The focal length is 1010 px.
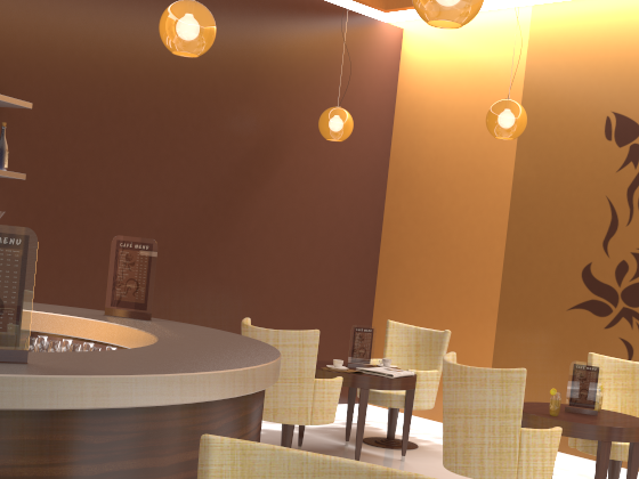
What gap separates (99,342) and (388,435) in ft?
13.1

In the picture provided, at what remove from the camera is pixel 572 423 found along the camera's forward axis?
19.7 feet

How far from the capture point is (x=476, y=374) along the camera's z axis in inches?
221

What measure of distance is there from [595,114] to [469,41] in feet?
5.21

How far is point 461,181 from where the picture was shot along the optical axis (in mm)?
9285

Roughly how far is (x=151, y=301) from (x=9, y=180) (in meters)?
2.07

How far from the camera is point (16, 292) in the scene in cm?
310

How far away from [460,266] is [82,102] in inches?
147

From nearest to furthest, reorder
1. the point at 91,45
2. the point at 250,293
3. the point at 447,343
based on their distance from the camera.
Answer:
the point at 91,45, the point at 447,343, the point at 250,293

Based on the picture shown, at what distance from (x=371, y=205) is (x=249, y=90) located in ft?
6.09

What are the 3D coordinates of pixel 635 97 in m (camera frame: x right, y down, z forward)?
(2.52, -1.13, 8.06)

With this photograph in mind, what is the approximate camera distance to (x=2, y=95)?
6238mm

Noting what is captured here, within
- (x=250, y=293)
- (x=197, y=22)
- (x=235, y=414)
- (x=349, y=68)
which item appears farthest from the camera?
(x=349, y=68)

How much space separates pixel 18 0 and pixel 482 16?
4317 millimetres

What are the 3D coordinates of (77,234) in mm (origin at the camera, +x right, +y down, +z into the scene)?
(-1727, -32, 7315)

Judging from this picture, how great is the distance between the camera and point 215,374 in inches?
133

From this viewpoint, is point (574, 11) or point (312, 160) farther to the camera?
point (312, 160)

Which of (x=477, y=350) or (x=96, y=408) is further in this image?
(x=477, y=350)

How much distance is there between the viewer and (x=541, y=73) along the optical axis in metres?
8.74

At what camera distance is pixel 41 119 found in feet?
22.8

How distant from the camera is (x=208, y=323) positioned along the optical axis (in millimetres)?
8490

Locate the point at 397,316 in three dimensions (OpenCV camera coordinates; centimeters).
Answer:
(76, 74, 972)

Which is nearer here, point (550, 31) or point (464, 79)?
point (550, 31)
